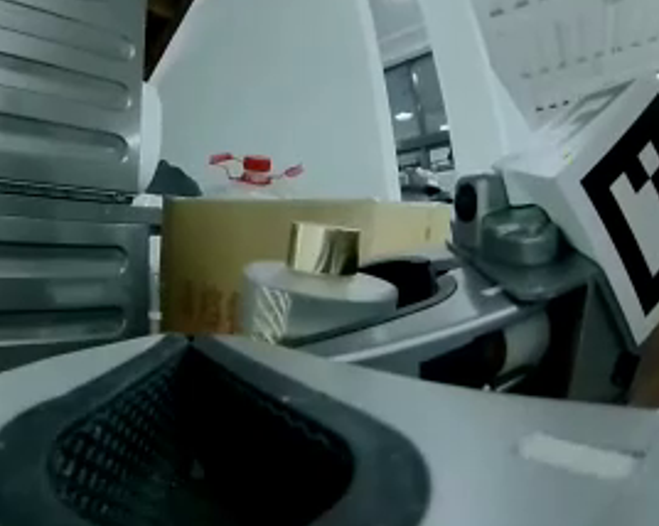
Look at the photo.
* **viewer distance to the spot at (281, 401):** 0.08 m.
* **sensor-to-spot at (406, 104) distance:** 6.99 m.
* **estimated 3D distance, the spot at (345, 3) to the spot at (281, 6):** 0.32 m.
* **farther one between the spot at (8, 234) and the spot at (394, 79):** The spot at (394, 79).
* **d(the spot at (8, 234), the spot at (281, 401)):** 0.47 m.
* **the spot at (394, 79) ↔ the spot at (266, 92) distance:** 6.52 m.
